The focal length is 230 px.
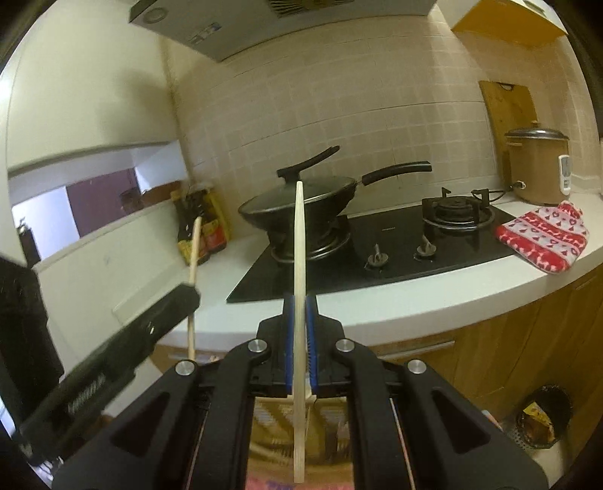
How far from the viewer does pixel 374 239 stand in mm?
551

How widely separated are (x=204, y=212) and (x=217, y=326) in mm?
539

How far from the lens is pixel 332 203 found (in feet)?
1.631

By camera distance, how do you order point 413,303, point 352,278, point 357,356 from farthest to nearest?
point 352,278 → point 413,303 → point 357,356

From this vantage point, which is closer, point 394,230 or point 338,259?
point 338,259

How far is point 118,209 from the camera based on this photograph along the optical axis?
38.91 inches

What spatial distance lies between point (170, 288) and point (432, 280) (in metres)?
0.682

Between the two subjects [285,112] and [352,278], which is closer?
[352,278]

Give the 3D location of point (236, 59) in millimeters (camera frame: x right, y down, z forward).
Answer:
(-257, -745, 679)

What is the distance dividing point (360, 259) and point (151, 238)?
64.6 centimetres

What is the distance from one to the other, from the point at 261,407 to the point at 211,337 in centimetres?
21.8

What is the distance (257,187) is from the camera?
0.877 metres

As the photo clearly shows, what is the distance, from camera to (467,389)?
14.41 inches

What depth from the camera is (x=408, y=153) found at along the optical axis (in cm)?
72.4

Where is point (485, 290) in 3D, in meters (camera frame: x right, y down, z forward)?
(0.281, 0.069, 0.264)

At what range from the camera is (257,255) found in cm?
69.1

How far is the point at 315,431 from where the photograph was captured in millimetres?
188

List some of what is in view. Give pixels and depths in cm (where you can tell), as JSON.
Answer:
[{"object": "rice cooker", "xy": [535, 166]}, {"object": "red patterned cloth", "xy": [543, 238]}, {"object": "slatted wooden organizer", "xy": [271, 426], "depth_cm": 21.9}, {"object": "floor bin", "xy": [543, 418]}]
